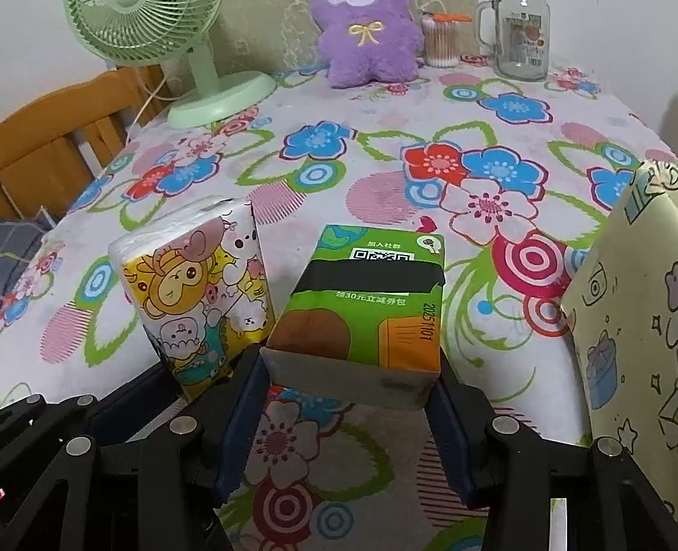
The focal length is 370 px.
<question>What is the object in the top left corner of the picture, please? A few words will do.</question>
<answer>A light green fan</answer>
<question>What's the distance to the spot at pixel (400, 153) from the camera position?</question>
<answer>29.6 cm</answer>
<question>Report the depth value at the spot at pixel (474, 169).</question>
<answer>26.7 cm</answer>
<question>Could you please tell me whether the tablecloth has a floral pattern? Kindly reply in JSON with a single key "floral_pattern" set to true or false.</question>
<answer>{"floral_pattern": true}</answer>
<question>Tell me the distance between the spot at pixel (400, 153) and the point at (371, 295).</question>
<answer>21.4 cm</answer>
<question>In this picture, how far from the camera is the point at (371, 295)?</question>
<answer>11.8 cm</answer>
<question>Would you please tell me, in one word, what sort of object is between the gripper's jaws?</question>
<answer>Box</answer>
